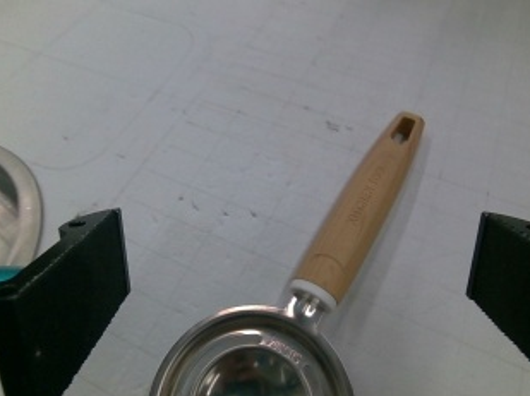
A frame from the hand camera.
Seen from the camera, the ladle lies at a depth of 14.4 cm.
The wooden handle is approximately 2.2 cm in width.
